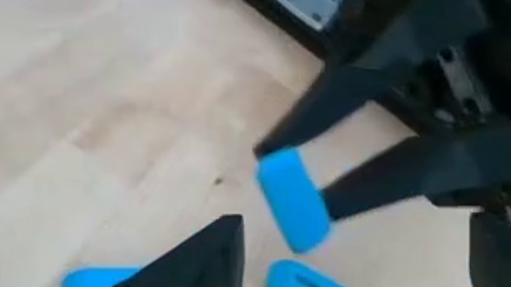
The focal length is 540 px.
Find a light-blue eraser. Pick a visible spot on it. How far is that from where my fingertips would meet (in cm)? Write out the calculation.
Where the fingertips would meet: at (353, 232), depth ≈ 11.0 cm
Light-blue eraser: at (289, 189), depth ≈ 12.7 cm
Ahead = object depth - fingertip depth = 12.7 - 11.0 = 1.7 cm
Right of the fingertips ≈ -1.3 cm
Down from the fingertips ≈ -0.7 cm
Distance = sqrt(ahead^2 + right^2 + down^2) = sqrt(1.7^2 + (-1.3)^2 + (-0.7)^2) = 2.3 cm
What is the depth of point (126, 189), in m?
0.29
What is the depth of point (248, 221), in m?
0.32
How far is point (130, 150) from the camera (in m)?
0.31
